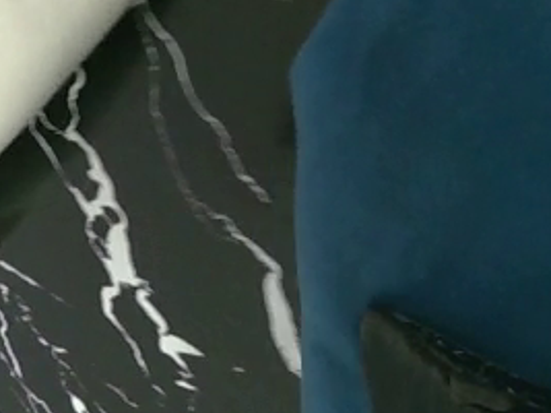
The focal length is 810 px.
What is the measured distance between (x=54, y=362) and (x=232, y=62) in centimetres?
12.3

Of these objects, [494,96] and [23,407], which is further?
[23,407]

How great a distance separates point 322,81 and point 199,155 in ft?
0.138

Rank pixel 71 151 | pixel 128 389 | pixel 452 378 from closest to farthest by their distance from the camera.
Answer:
pixel 452 378 < pixel 71 151 < pixel 128 389

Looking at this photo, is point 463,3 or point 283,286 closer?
point 463,3

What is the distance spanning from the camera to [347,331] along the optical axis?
15.0 cm

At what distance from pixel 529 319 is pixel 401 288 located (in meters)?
0.021

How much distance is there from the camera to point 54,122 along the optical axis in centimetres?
19.3

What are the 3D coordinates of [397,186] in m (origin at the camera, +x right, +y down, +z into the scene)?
(0.019, -0.003, 0.133)

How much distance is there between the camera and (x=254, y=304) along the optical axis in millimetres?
176

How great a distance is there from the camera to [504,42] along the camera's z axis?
4.60 inches

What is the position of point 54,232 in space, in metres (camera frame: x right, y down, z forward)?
(-0.059, 0.007, 0.210)

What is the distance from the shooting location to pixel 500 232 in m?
0.126

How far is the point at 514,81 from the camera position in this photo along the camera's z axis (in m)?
0.118

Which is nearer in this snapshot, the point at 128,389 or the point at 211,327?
the point at 211,327

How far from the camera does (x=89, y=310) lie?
0.702 feet

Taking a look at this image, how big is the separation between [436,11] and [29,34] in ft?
0.265

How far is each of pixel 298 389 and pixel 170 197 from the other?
1.99 inches

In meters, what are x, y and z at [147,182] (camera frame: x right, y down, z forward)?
(-0.029, -0.005, 0.181)

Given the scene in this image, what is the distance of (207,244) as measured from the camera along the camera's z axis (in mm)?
178

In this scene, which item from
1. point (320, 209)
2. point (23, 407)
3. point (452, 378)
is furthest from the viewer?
point (23, 407)

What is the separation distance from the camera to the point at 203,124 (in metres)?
0.165

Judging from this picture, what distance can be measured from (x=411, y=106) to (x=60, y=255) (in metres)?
0.119
